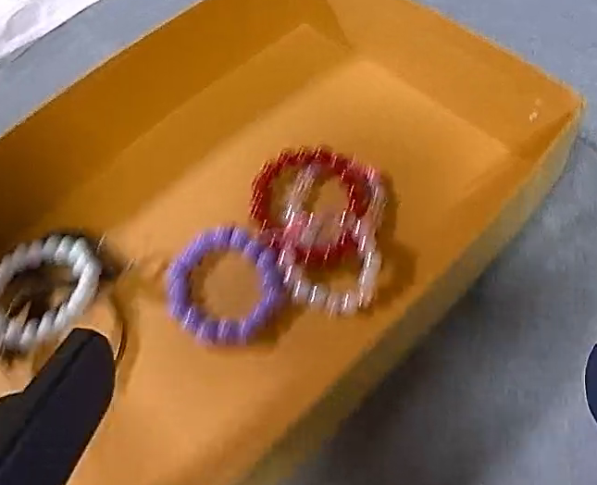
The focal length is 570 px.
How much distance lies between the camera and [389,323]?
189 mm

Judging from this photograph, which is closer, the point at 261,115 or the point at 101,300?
the point at 101,300

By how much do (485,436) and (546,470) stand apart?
3.1 cm

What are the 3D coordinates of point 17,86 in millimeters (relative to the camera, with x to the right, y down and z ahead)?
(-208, -107, 368)

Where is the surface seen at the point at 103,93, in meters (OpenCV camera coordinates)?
(-0.106, -0.077, 0.285)

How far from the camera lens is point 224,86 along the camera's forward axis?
1.099 feet

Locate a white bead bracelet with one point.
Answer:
(37,292)

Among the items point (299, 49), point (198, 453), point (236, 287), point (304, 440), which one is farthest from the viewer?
point (299, 49)

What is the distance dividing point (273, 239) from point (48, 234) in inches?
4.96

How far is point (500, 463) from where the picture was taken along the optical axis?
0.706ft

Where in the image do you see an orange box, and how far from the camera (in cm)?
[188,469], 22.4 cm

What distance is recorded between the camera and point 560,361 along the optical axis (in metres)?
0.234

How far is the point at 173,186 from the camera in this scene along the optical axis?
0.980 feet

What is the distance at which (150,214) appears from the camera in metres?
0.291

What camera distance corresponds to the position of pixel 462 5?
370mm

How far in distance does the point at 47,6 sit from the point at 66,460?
45.0cm

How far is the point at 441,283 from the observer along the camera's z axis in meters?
0.209

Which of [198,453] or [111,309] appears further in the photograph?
[111,309]

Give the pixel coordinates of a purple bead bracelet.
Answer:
(225, 284)

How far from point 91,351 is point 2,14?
1.475 feet
